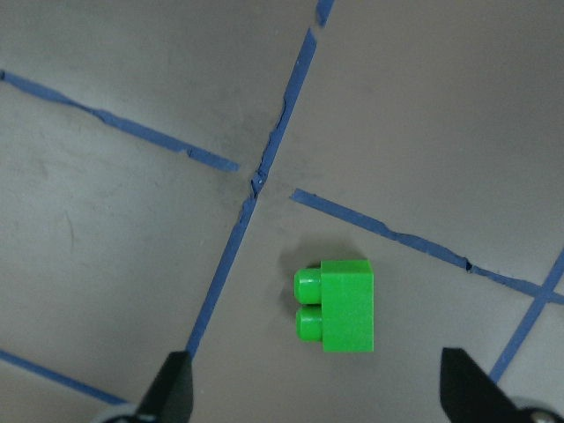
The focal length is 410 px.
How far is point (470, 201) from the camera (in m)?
0.302
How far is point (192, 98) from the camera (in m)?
0.301
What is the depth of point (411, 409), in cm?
34.2
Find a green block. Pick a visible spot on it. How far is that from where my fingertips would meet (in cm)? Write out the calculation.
Where the fingertips would meet: pixel (314, 362), depth ≈ 16.0 cm
Green block: pixel (340, 305), depth ≈ 29.2 cm
Forward = object depth - fingertip depth = 29.2 - 16.0 = 13.2 cm
Right of the fingertips ≈ 2.7 cm
Down from the fingertips ≈ 0.9 cm
Distance = √(forward² + right² + down²) = √(13.2² + 2.7² + 0.9²) = 13.5 cm
